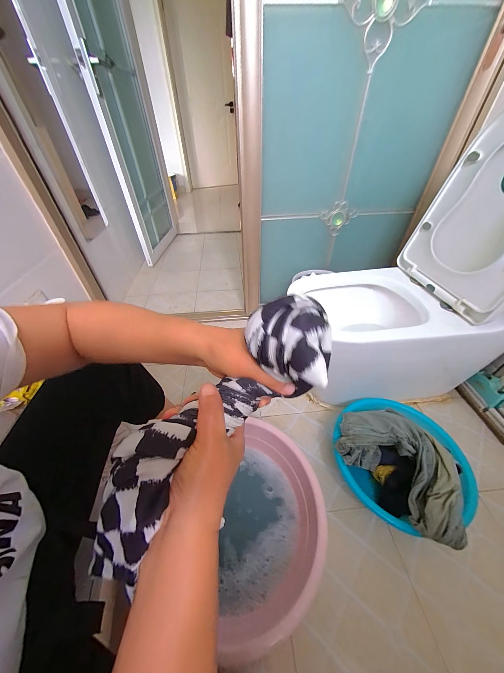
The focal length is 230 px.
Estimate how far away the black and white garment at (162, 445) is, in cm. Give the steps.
Endpoints: (324, 310), (91, 569)
Real size: about 31.6 cm
Apparent size = sqrt((324 - 91)^2 + (569 - 310)^2) = 348 px
Depth = focal length * real size / apparent size = 230 * 31.6 / 348 = 20.9 cm
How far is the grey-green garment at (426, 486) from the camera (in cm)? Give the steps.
Endpoints: (341, 419), (467, 540)
Real size: about 45.8 cm
Apparent size = sqrt((467 - 341)^2 + (540 - 419)^2) = 175 px
Depth = focal length * real size / apparent size = 230 * 45.8 / 175 = 60.2 cm
